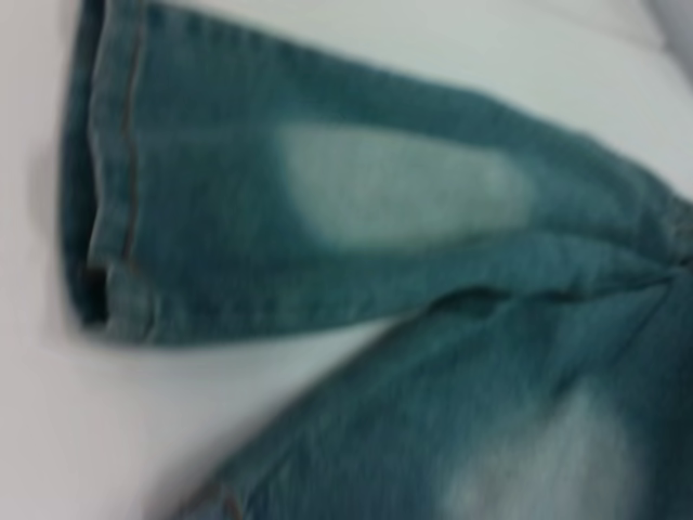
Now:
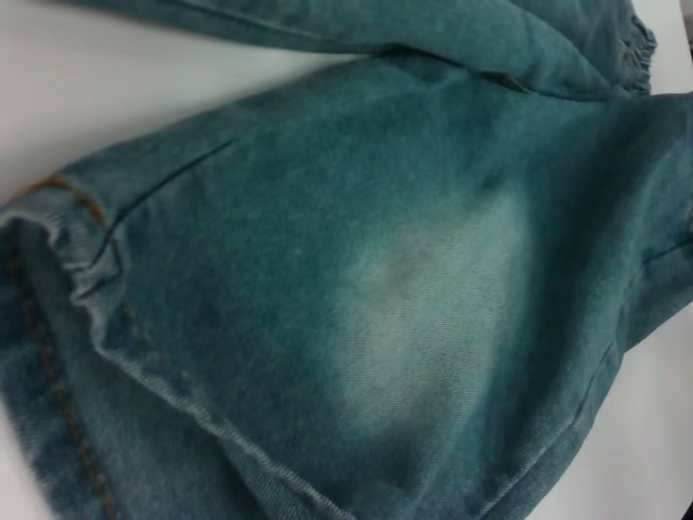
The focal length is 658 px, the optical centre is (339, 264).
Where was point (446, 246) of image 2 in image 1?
[532, 456]
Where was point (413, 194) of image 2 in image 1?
[490, 414]
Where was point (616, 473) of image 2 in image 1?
out of view
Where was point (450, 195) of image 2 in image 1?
[527, 407]
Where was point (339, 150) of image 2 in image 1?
[417, 393]
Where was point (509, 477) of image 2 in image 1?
out of view
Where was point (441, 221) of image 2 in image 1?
[522, 433]
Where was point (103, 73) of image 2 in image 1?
[229, 385]
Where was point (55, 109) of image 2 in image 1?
[199, 423]
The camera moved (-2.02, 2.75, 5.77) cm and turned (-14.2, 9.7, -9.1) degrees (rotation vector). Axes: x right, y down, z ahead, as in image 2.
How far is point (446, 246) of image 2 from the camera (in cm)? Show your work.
Match in image 1: (532, 456)
Lens distortion: small
Corrected for the turn = (532, 456) rotated by (14.2, -9.7, 9.1) degrees = (392, 302)
Shift in y = 302 - 246 = 56 px
Pixels from centre = 302 - 264 = 38 px
Depth = (focal length × move down - pixels from centre × move ahead) / shift = (658 × 2.75 - 38 × 5.77) / 56 = (1809.5 - 219.26) / 56 = 1590.24 / 56 = 28.4 cm
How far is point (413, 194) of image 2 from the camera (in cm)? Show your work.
Match in image 1: (490, 414)
Lens distortion: small
Corrected for the turn = (490, 414) rotated by (14.2, -9.7, 9.1) degrees = (362, 259)
Shift in y = 259 - 194 = 65 px
Pixels from centre = 259 - 264 = -5 px
Depth = (focal length × move down - pixels from centre × move ahead) / shift = (658 × 2.75 - (-5) × 5.77) / 65 = (1809.5 - (-28.85)) / 65 = 1838.35 / 65 = 28.3 cm
